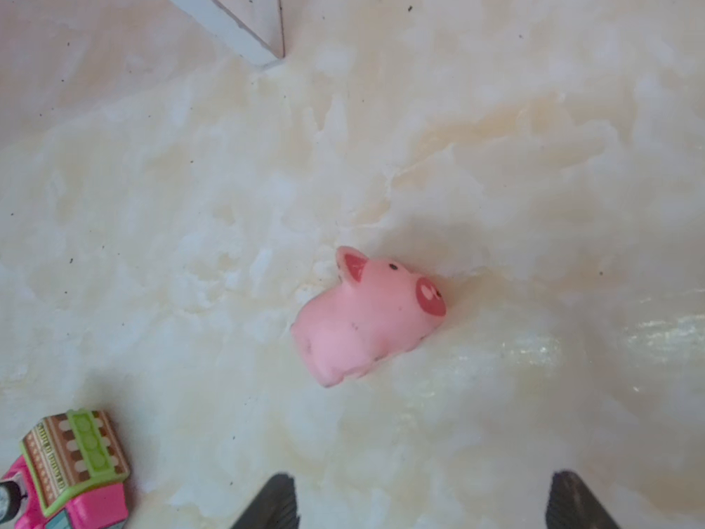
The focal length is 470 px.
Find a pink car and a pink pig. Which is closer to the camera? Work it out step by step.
Pink car: pixel (65, 478), depth ≈ 16.2 cm
Pink pig: pixel (369, 317), depth ≈ 13.7 cm
Compare the depths: 13.7 < 16.2
Closer to the camera: pink pig
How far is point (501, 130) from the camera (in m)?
0.16
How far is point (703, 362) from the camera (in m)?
0.13
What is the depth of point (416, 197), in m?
0.17
